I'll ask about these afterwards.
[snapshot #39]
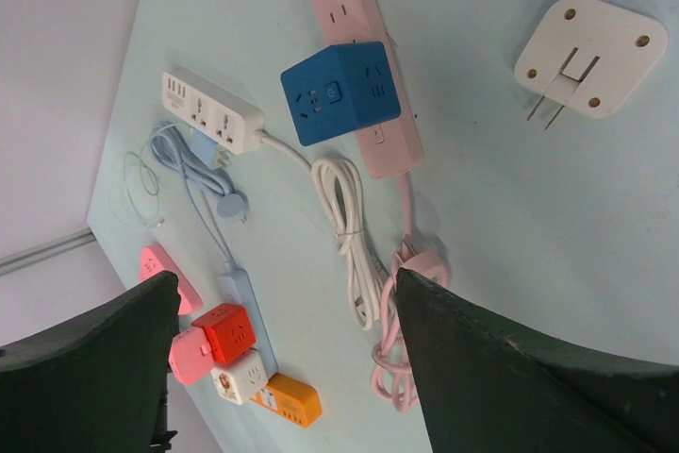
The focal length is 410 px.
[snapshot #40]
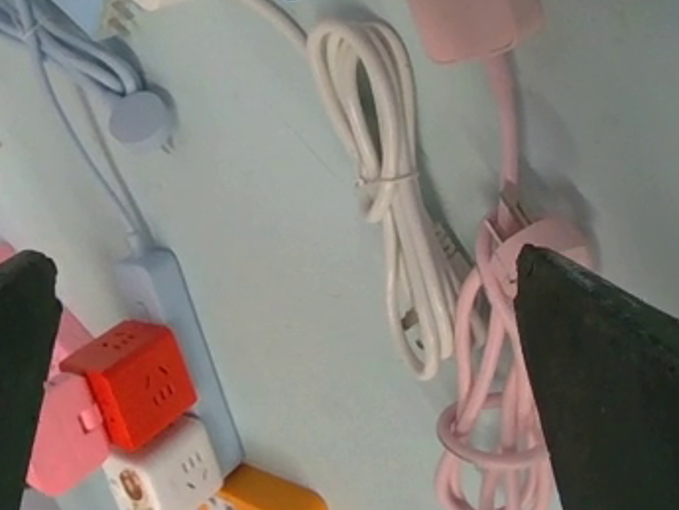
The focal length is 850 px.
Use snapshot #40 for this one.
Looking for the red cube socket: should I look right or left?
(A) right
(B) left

B

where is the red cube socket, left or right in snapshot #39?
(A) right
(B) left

B

